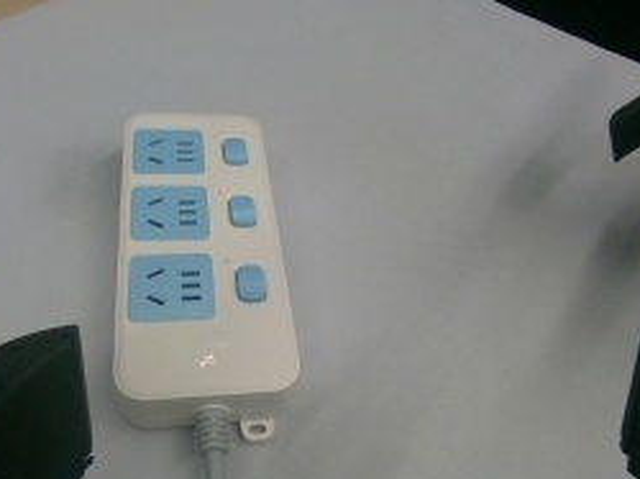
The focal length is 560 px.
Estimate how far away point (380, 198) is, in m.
0.322
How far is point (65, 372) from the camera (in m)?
0.079
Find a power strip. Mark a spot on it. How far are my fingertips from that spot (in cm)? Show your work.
Where the fingertips would meet: pixel (352, 344), depth ≈ 11.4 cm
Power strip: pixel (203, 316), depth ≈ 22.4 cm
Ahead = object depth - fingertip depth = 22.4 - 11.4 = 11.0 cm
Right of the fingertips ≈ -5.0 cm
Down from the fingertips ≈ -0.4 cm
Total distance = √(ahead² + right² + down²) = √(11.0² + (-5.0)² + (-0.4)²) = 12.1 cm
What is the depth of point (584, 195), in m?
0.350
